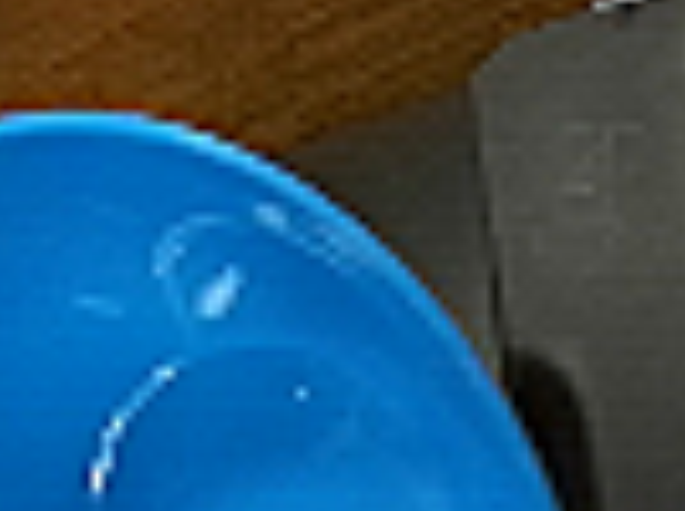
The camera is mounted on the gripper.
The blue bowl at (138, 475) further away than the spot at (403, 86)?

no

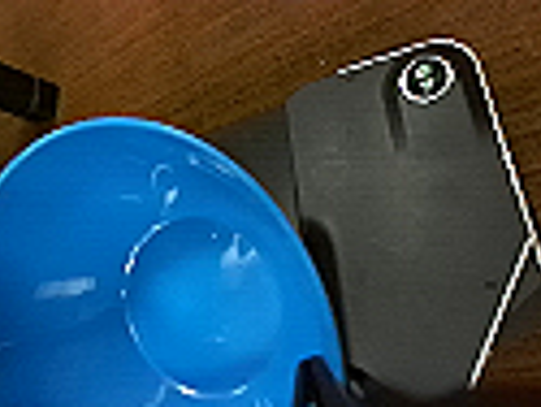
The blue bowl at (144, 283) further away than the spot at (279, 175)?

no

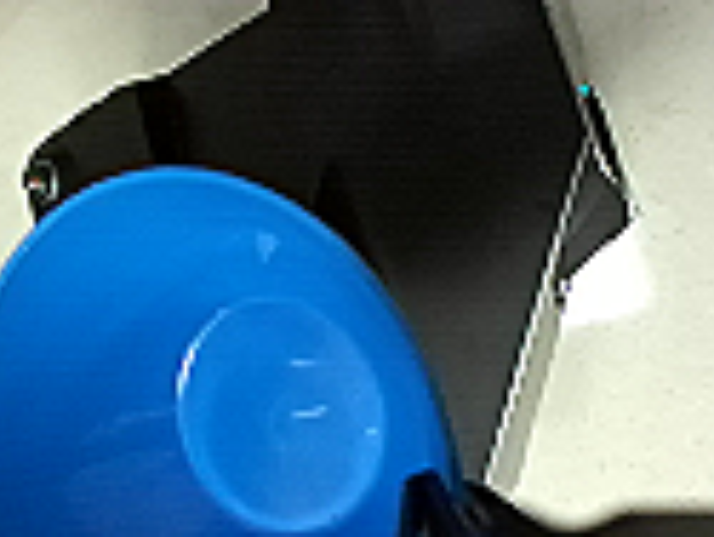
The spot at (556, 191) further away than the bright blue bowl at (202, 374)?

yes

